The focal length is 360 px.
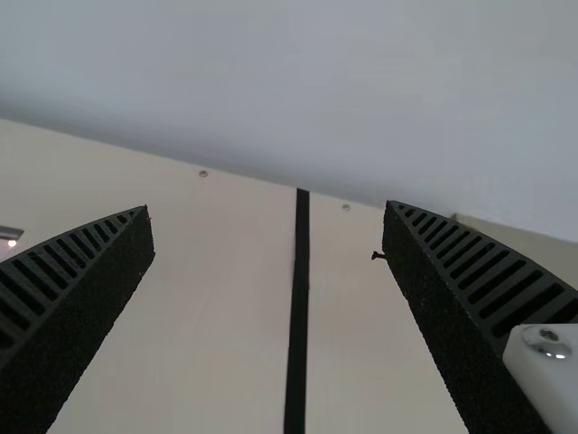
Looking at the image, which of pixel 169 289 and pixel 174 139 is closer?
pixel 169 289

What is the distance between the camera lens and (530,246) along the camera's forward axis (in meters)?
0.728

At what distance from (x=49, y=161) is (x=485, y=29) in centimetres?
65.6

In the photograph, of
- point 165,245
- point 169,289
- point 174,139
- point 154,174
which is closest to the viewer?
point 169,289

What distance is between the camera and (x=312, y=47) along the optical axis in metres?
0.505

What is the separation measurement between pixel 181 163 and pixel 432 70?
1.385ft

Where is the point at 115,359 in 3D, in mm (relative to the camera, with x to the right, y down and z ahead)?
(-190, 155, 382)

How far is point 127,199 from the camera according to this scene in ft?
1.731

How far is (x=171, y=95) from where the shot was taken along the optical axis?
1.882 ft

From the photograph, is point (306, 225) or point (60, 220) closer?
point (60, 220)

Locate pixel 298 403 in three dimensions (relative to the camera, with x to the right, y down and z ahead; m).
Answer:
(0.010, 0.213, 0.401)

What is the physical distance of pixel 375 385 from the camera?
0.439 meters

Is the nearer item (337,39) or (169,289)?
(169,289)

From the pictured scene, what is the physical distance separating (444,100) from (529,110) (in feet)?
0.456

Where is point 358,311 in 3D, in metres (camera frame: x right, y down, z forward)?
(0.097, 0.135, 0.504)

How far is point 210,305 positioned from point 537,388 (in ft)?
1.412

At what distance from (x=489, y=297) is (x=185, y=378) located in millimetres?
386

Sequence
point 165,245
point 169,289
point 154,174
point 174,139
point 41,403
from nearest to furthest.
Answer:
point 41,403 → point 169,289 → point 165,245 → point 154,174 → point 174,139

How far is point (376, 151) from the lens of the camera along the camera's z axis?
0.628 meters

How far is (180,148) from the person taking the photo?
643 mm

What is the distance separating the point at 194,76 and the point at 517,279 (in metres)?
0.562

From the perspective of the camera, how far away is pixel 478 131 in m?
0.588

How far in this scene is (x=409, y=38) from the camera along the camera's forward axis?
48.7 centimetres
